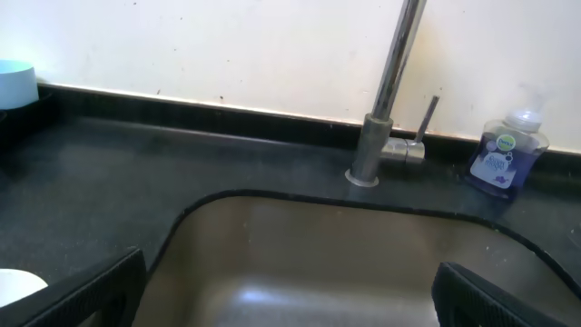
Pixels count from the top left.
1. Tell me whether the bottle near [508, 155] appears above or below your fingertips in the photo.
The bottle near [508, 155] appears above the fingertips in the photo.
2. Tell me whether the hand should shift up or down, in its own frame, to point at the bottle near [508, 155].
Go down.
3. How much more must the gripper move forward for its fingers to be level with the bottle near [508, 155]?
Roughly 29.8 cm.
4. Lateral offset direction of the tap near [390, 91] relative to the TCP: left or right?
That's right.
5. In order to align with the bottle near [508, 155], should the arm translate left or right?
Hmm, right.
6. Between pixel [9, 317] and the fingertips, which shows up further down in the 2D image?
In the 2D image, pixel [9, 317] appears further down.
